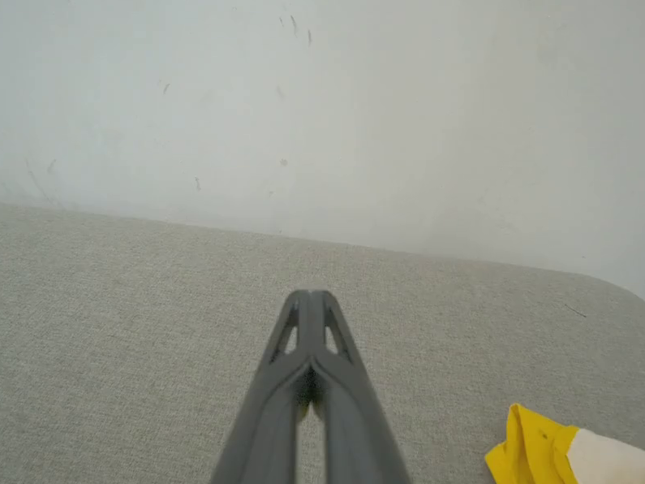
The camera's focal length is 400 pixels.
estimated 3D distance, the spot at (60,423) to the spot at (67,440) = 0.014 m
the spot at (420,312) distance from lens = 0.364 m
lens-to-spot at (442,441) distance = 0.248 m
estimated depth of the spot at (379,281) = 0.405 m
range to the spot at (60,423) = 0.230 m
